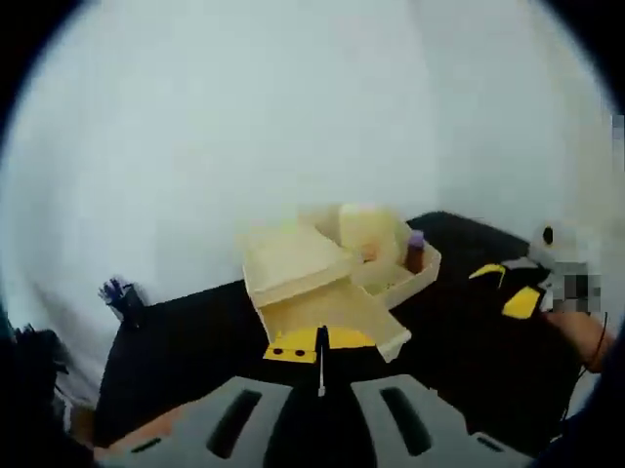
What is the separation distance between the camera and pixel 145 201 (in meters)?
0.35

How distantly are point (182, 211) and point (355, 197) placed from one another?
455mm

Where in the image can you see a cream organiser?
(294, 258)

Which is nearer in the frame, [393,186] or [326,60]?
[326,60]

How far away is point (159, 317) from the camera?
368 mm

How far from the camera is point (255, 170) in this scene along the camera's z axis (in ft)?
1.44

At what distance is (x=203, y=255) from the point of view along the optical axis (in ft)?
1.48

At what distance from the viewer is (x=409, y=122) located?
1.853 feet

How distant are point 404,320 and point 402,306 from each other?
0.103ft

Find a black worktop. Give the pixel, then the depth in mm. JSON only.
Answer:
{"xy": [186, 342], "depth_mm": 302}

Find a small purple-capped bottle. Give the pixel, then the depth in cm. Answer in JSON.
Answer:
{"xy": [415, 253], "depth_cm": 36.8}

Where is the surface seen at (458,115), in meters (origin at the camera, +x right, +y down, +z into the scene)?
(0.484, -0.403, 0.490)

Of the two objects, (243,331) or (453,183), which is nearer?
(243,331)

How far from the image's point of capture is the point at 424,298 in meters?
0.32

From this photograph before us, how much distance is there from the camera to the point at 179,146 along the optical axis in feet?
1.14

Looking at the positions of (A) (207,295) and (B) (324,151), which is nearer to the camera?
(A) (207,295)

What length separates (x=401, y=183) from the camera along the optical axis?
0.63 m

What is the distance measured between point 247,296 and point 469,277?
0.47 metres

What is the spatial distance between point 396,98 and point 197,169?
606mm

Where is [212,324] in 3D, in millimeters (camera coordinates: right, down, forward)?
(-207, 181, 348)
